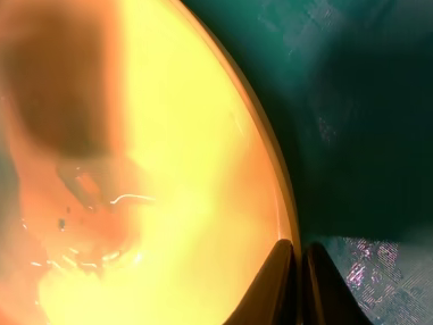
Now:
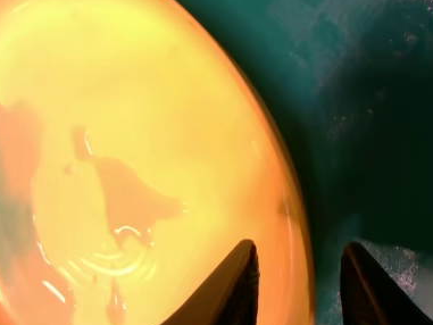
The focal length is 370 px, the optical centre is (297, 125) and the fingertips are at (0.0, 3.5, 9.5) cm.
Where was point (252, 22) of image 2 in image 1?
out of view
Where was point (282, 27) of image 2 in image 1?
out of view
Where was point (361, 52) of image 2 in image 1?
[332, 11]
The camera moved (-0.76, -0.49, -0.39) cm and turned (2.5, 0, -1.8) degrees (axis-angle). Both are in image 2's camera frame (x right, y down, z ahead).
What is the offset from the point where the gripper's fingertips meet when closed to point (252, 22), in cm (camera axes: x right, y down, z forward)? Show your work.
Same point in image 1: out of view, so can't triangulate
Estimated depth ~ 10.7 cm
Right of the camera = (x - centre x) * depth / focal length = (252 - 297) * 10.7 / 370 = -1.3 cm
Down from the camera = (y - centre y) * depth / focal length = (22 - 125) * 10.7 / 370 = -3.0 cm
Offset = (right, down, depth) - fingertips = (-1.3, -3.0, 10.7) - (0.0, 3.5, 9.5) = (-1.3, -6.5, 1.2) cm
Is that point where the fingertips would close? no
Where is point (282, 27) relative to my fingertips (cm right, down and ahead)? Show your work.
Same point in image 1: out of view, so can't triangulate
Estimated depth ~ 10.5 cm
Right of the camera = (x - centre x) * depth / focal length = (282 - 297) * 10.5 / 370 = -0.4 cm
Down from the camera = (y - centre y) * depth / focal length = (27 - 125) * 10.5 / 370 = -2.8 cm
Offset = (right, down, depth) - fingertips = (-0.4, -2.8, 10.5) - (0.0, 3.5, 9.5) = (-0.4, -6.3, 1.0) cm
Is that point where the fingertips would close? no
